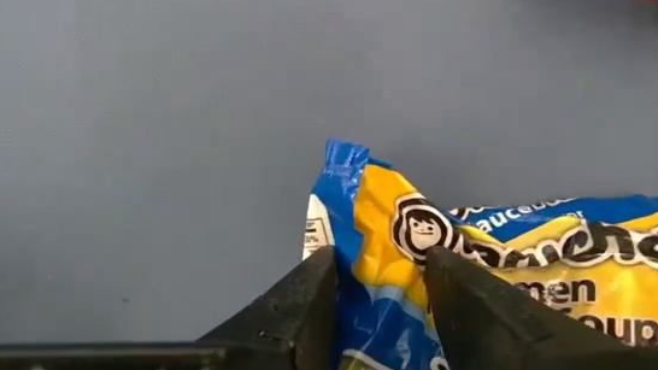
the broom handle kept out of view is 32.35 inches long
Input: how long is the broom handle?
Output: the broom handle is 32.35 inches long.
Input: Would you say the yellow-and-blue noodle packet at [622, 292] or the point at [111, 193] is farther from the camera?
Output: Probably the point at [111, 193].
Input: What is the depth value of the point at [316, 228], in centimeters?
Output: I'd estimate 9.7 cm.
Input: Give me the range from the camera to the point at [59, 340]. (Unit: centimeters)
Output: That's 12.8 cm.
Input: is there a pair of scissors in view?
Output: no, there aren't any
Input: What's the distance between the yellow-and-blue noodle packet at [622, 292] and the point at [574, 266], in centimeters?
Output: ~1.3 cm
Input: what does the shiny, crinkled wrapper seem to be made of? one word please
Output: plastic
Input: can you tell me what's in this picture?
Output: a crinkled yellow and blue packet with a cartoon face on it lies on a plain grey surface, with black gripper fingers in front of it.
